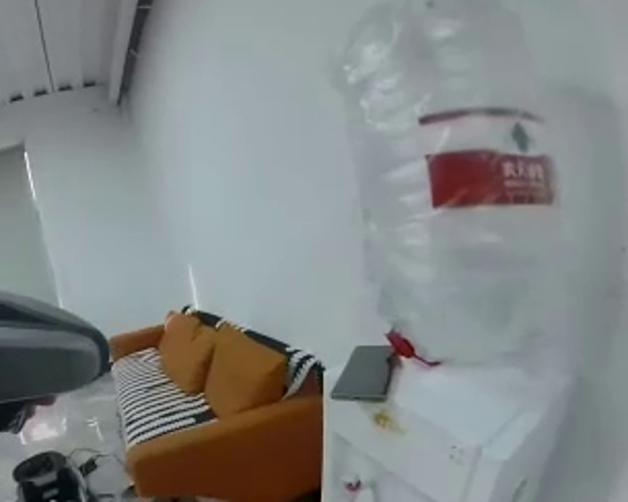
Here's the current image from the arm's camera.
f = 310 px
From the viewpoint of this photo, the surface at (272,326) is 4.2 feet away.
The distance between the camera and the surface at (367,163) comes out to 1.5 feet.
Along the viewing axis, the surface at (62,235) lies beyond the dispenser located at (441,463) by 6.1 feet.
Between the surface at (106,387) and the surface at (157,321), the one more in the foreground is the surface at (106,387).
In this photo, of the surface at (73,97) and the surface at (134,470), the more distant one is the surface at (73,97).
